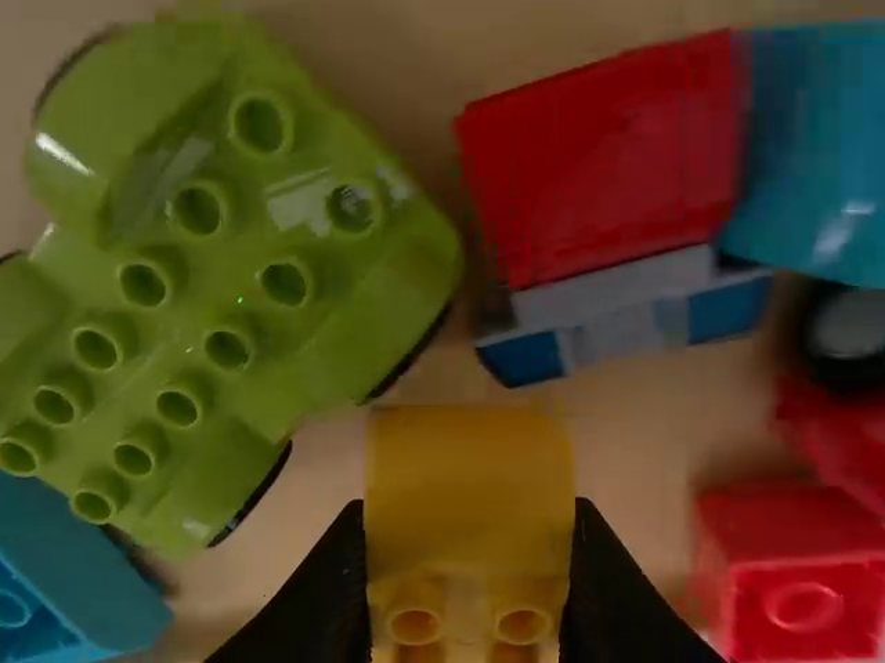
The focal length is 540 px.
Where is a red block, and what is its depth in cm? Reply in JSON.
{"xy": [600, 165], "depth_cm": 7.2}
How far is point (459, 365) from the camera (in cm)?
11.4
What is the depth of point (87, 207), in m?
0.075
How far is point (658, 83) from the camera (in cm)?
6.7
